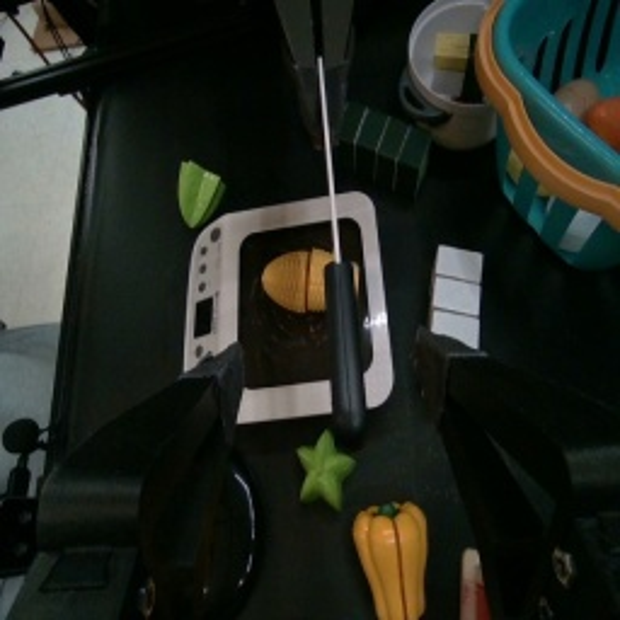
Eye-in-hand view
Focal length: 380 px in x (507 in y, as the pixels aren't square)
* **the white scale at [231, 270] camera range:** 35.3 centimeters.
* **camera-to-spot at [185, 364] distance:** 33.8 centimeters.
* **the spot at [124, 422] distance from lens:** 9.1 centimeters.
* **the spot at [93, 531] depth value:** 7.1 centimeters.
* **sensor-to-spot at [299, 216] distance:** 36.2 centimeters.
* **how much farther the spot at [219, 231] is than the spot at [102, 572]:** 30.1 centimeters.
